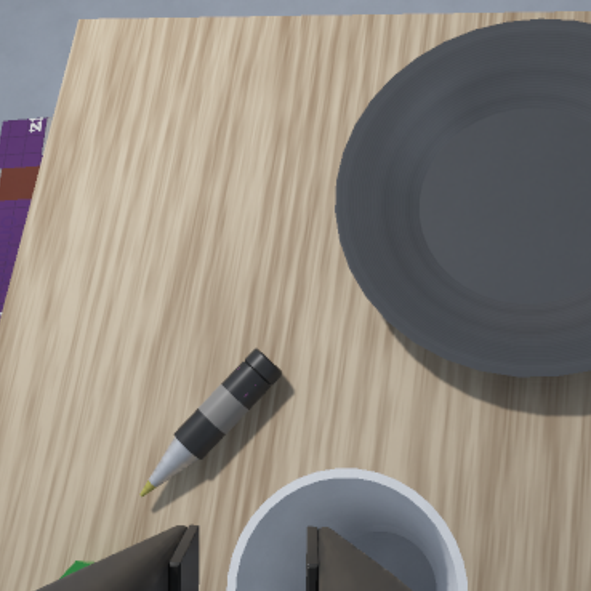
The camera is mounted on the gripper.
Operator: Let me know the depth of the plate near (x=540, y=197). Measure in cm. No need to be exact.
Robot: Approximately 37 cm
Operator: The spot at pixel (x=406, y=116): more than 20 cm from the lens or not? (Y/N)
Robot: Y
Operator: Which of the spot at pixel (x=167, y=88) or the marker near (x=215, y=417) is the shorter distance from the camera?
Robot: The marker near (x=215, y=417)
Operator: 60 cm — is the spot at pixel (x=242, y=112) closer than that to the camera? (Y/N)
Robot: Y
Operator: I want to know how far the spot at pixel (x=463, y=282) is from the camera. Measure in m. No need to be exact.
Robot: Approximately 0.37 m
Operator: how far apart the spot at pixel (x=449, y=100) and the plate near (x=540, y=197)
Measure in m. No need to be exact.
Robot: Approximately 0.07 m
